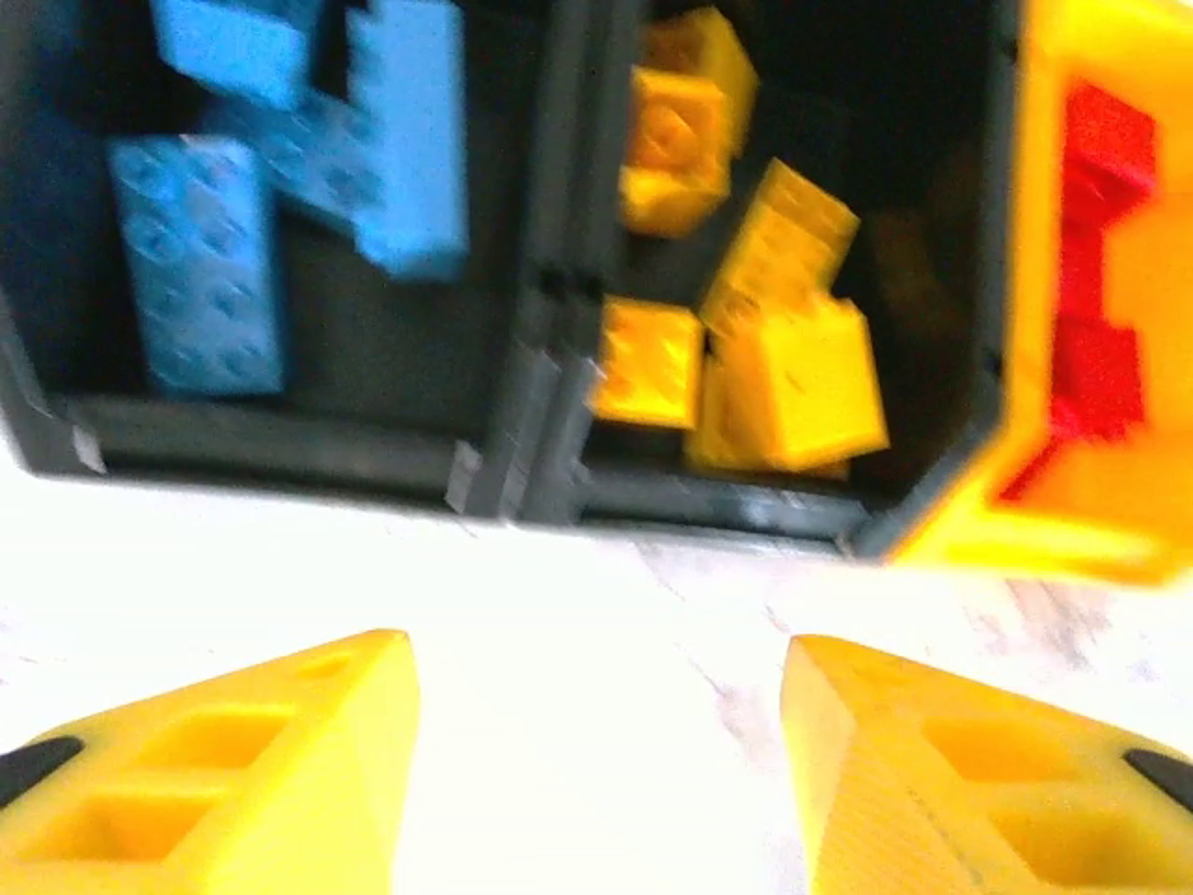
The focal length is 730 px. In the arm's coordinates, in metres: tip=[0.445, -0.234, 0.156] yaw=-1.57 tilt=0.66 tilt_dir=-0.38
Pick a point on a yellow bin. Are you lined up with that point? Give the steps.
Yellow bin: at (1035, 541)
Going straight down, the gripper lands at: (479, 577)
Gap right in the picture ≈ 0.175 m
Gap up in the picture ≈ 0.013 m
Picture right, in the arm's axes = (cos(yaw), sin(yaw)) = (cos(-1.57), sin(-1.57)) = (0.001, -1.000)
Picture up, in the arm's axes = (-sin(yaw), cos(yaw)) = (1.000, 0.001)
Move = gap right × picture right + gap up × picture up = 0.175 × (0.001, -1.000) + 0.013 × (1.000, 0.001) = (0.013, -0.175) m
Goal = tip + move = (0.445, -0.234) + (0.013, -0.175) = (0.458, -0.409) m
Distance to move = √(0.013² + (-0.175)²) = 0.175 m
Lined up (within 0.02 m)? 0.175 ≥ 0.02, so no
